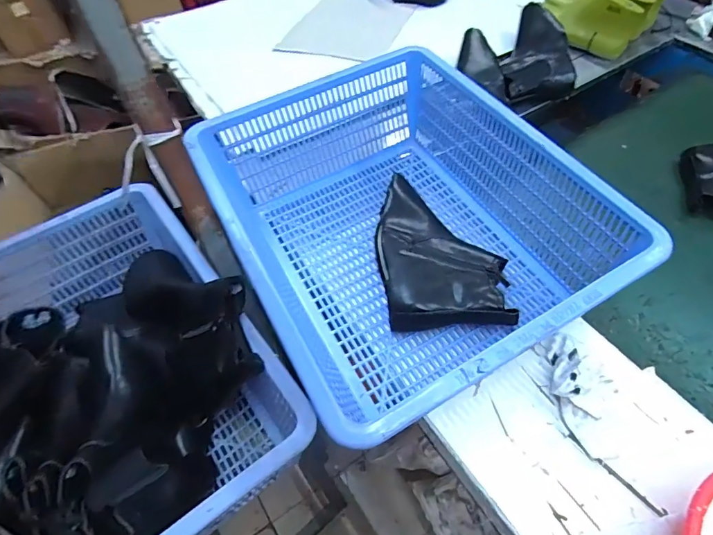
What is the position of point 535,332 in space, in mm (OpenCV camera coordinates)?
(155, 56, 366)

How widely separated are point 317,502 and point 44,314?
2.781 ft

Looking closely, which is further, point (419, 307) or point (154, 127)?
point (419, 307)

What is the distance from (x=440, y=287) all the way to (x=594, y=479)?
25.8 centimetres

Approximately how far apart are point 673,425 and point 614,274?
0.192 metres

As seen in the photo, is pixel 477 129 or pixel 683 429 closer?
pixel 683 429

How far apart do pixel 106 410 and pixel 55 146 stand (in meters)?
1.057

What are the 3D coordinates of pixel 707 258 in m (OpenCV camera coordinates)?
(0.529, -0.014, 0.619)

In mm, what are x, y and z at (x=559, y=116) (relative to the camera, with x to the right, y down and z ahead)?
(623, -461, 1296)

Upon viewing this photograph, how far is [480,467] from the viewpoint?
446 millimetres

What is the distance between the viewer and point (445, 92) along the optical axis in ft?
2.093

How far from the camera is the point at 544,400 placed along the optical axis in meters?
0.475

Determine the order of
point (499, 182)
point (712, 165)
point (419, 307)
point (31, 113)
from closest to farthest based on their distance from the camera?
point (419, 307), point (499, 182), point (712, 165), point (31, 113)

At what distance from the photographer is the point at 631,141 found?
2.497ft

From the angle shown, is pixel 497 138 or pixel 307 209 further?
pixel 307 209

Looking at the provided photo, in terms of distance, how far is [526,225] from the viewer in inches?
22.44

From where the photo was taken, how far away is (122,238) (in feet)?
2.294

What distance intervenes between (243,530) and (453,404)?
2.860 ft

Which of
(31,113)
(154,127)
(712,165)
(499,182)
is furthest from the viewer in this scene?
(31,113)

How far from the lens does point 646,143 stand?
74.1 cm

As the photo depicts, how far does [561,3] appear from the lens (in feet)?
3.140

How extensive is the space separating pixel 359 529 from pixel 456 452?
76.8 cm

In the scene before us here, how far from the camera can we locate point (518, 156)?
540mm
